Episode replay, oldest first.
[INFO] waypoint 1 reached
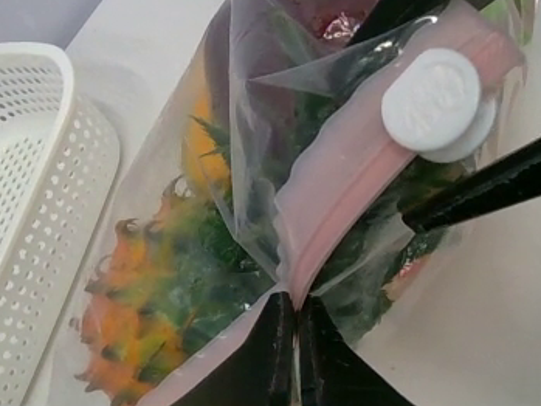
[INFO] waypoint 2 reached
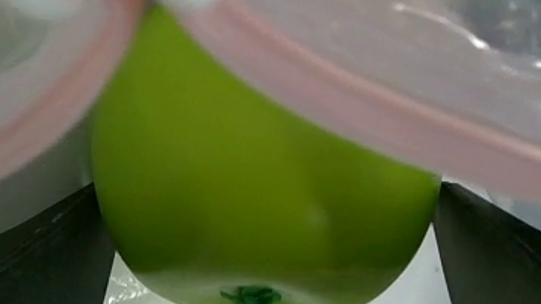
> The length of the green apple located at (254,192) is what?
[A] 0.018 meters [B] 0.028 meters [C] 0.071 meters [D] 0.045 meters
C
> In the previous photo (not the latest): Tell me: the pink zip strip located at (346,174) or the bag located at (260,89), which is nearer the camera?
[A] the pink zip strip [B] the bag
A
